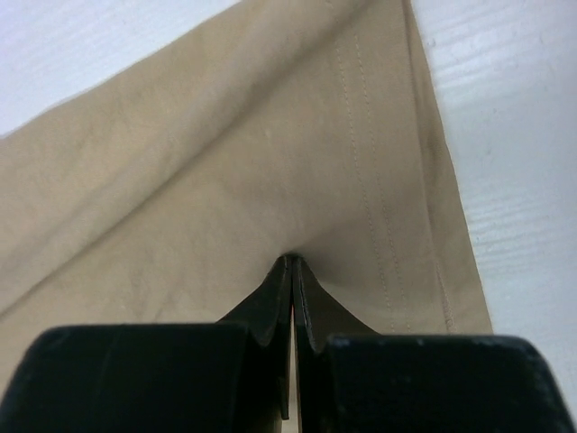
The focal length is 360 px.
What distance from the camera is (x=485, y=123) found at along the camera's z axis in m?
0.121

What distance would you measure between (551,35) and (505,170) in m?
0.043

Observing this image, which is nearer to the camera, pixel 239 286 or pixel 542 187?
pixel 542 187

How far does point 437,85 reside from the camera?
119 millimetres

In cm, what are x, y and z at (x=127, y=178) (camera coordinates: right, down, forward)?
(-6.9, -1.8, 14.5)

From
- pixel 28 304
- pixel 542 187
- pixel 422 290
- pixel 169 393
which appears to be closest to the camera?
pixel 169 393

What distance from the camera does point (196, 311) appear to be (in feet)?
0.539

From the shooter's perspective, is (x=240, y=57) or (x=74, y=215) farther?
(x=74, y=215)

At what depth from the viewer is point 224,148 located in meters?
0.140

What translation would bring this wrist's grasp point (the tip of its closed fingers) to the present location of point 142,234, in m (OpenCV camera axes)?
(-0.066, -0.012, 0.007)

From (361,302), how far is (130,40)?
5.46 inches

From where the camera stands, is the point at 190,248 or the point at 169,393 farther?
the point at 190,248

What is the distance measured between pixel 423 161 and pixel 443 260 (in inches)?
1.61

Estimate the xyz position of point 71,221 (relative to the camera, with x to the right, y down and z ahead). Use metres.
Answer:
(-0.100, 0.000, 0.157)

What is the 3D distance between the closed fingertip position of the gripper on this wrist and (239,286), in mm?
27

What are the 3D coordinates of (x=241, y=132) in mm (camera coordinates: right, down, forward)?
(-21, -35, 136)

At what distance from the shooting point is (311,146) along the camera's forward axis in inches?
5.27

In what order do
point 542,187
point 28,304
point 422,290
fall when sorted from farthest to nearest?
point 28,304 > point 422,290 > point 542,187

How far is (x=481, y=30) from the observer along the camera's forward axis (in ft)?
0.367

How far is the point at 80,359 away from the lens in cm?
3.2

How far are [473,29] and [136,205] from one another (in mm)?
142

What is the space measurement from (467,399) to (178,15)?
0.470ft

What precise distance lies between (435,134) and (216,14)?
0.289 ft

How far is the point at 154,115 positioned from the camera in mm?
139

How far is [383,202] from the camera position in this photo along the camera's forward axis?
0.447 feet

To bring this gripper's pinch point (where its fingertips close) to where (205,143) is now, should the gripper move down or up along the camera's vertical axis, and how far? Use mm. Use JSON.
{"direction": "up", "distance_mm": 48}

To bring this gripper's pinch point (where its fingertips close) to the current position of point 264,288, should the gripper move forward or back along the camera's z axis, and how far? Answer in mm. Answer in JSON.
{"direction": "back", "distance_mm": 43}
